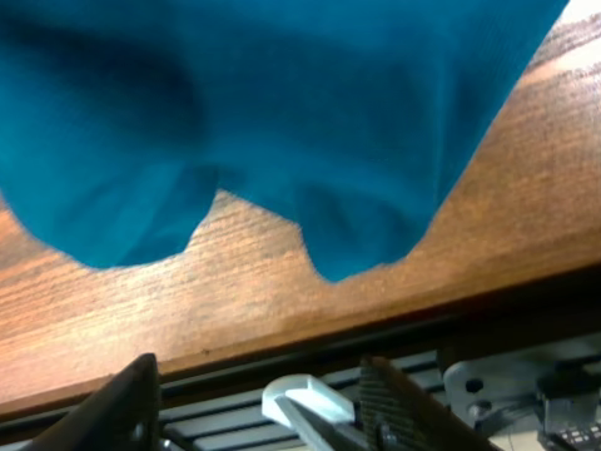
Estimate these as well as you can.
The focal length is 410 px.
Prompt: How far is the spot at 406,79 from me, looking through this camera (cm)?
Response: About 10.0 cm.

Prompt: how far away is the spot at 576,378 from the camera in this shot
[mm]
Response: The depth is 156 mm.

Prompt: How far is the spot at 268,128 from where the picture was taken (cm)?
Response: Roughly 10.2 cm.

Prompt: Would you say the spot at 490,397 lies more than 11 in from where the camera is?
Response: no

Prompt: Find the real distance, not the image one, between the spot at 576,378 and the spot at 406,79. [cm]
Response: 13.1 cm or so.

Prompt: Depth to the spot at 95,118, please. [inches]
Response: Maybe 3.6 in.

